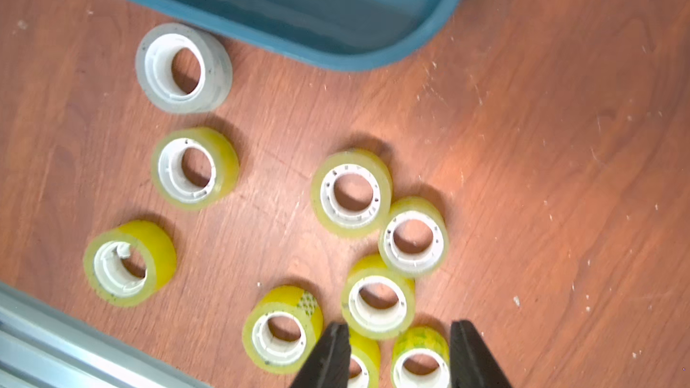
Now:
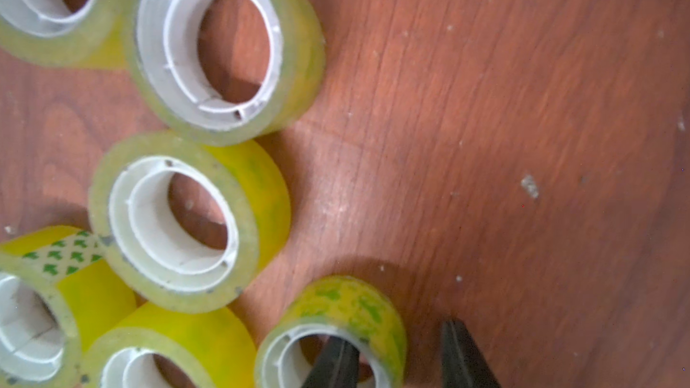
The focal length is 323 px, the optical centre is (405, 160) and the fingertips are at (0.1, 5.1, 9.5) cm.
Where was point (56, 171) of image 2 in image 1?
[299, 262]
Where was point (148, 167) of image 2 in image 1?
[371, 279]
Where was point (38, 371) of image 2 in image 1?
[279, 359]
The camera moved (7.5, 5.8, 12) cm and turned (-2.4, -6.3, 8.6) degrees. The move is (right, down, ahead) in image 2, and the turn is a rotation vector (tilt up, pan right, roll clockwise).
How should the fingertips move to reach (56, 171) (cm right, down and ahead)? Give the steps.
Match in image 1: (299, 262)
Lens distortion: small
With the camera's turn undone = (299, 262) rotated by (2.4, 6.3, -8.6) degrees = (353, 256)
Disparity in x = 353 - 56 = 297 px
Pixels from centre = 353 - 405 = -52 px
Depth = (focal length × move right - pixels from centre × move ahead) / disparity = (323 × 7.5 - (-52) × 12) / 297 = (2422.5 - (-624)) / 297 = 3046.5 / 297 = 10.3 cm
Right of the camera = (x - centre x) × depth / focal length = (56 - 405) × 10.3 / 323 = -11.1 cm
Down from the camera = (y - centre y) × depth / focal length = (171 - 160) × 10.3 / 323 = 0.4 cm
From the fingertips = (right, down, depth) - fingertips = (-11.1, 0.4, 10.3) - (0.1, 5.1, 9.5) = (-11.2, -4.7, 0.8) cm
Is that point where the fingertips would close? no
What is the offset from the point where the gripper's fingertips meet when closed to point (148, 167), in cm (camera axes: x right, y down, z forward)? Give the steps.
Match in image 1: (371, 279)
Lens distortion: small
With the camera's turn undone = (371, 279) rotated by (2.4, 6.3, -8.6) degrees = (424, 265)
Disparity in x = 424 - 148 = 276 px
Pixels from centre = 424 - 405 = 19 px
Depth = (focal length × move right - pixels from centre × move ahead) / disparity = (323 × 7.5 - 19 × 12) / 276 = (2422.5 - 228) / 276 = 2194.5 / 276 = 8.0 cm
Right of the camera = (x - centre x) × depth / focal length = (148 - 405) × 8.0 / 323 = -6.4 cm
Down from the camera = (y - centre y) × depth / focal length = (167 - 160) × 8.0 / 323 = 0.2 cm
From the fingertips = (right, down, depth) - fingertips = (-6.4, 0.2, 8.0) - (0.1, 5.1, 9.5) = (-6.5, -4.9, -1.5) cm
Is that point where the fingertips would close? no
